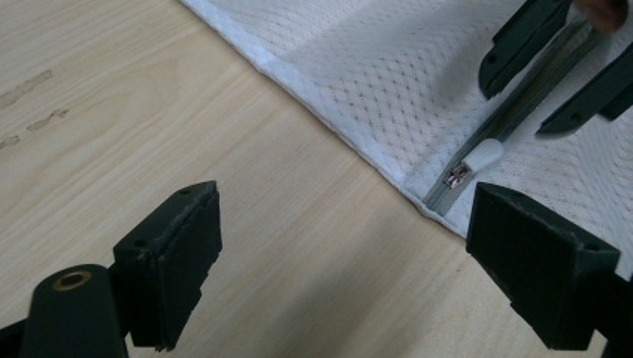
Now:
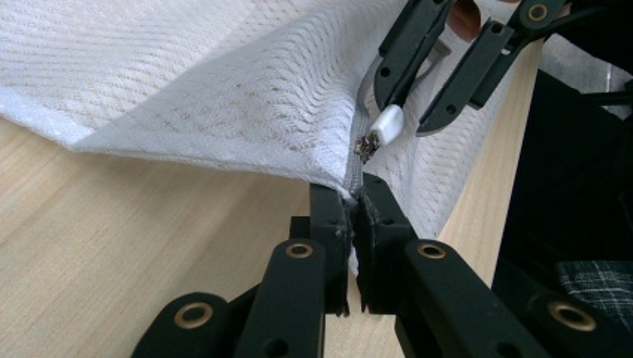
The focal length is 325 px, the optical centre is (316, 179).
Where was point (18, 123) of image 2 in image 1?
[227, 42]
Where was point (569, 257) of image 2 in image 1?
out of view
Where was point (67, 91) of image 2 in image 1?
[263, 21]
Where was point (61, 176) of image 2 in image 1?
[253, 85]
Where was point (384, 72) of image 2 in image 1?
moved
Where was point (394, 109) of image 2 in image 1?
moved
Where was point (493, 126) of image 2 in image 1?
out of view
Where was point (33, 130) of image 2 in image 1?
[237, 48]
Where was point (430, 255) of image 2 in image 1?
on the gripper
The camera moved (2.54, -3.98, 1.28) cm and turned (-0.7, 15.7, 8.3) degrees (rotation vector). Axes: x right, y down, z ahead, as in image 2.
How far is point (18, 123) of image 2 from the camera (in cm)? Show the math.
Same point in image 1: (227, 42)
Lens distortion: small
Without the rotation = (227, 42) rotated by (0.7, -15.7, -8.3) degrees = (97, 42)
Parallax in y = 42 - 123 = -81 px
Pixels from centre = 42 - 179 = -137 px
Depth = (focal length * move down - pixels from centre * move ahead) / parallax = (325 * (-3.98) - (-137) * 1.28) / (-81) = (-1293.5 - (-175.36)) / (-81) = -1118.14 / (-81) = 13.8 cm
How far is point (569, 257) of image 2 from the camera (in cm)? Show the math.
Same point in image 1: out of view, so can't triangulate
Depth by eye: about 27.0 cm
